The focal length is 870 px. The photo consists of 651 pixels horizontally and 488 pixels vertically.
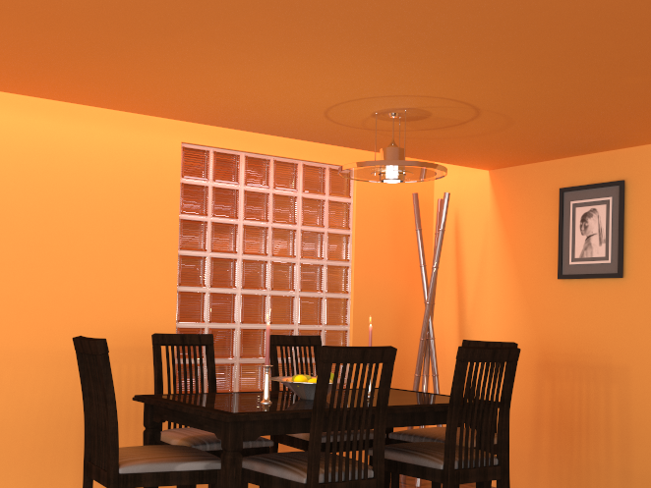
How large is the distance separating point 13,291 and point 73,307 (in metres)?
0.28

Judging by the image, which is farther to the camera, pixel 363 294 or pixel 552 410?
pixel 363 294

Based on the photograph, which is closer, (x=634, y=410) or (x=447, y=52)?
(x=447, y=52)

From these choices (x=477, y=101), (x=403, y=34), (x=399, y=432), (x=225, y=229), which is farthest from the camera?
(x=225, y=229)

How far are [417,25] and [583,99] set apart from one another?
1069 mm

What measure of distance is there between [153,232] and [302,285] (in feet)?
2.98

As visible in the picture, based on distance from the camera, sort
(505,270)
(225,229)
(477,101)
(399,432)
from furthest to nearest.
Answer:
1. (505,270)
2. (225,229)
3. (399,432)
4. (477,101)

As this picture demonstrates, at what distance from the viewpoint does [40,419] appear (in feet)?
12.2

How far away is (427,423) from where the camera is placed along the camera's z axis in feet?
10.5

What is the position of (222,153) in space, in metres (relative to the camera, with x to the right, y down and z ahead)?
(-0.52, -0.45, 4.38)

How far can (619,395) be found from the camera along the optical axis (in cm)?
413

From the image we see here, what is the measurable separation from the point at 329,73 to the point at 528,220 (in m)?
1.99

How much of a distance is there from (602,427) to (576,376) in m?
0.27

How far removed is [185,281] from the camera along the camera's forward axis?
4.21 metres

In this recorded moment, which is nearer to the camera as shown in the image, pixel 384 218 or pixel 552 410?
pixel 552 410

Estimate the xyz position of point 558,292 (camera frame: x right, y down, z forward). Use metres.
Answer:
(1.16, 0.24, 4.45)

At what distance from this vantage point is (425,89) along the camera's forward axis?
10.5 ft

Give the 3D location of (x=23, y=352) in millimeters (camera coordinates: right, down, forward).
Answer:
(-1314, 473, 3694)

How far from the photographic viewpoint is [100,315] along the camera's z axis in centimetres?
392

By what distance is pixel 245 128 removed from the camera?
388 centimetres

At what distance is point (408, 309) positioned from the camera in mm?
5049

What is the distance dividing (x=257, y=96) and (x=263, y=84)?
6.8 inches

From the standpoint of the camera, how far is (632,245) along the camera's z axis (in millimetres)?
4140
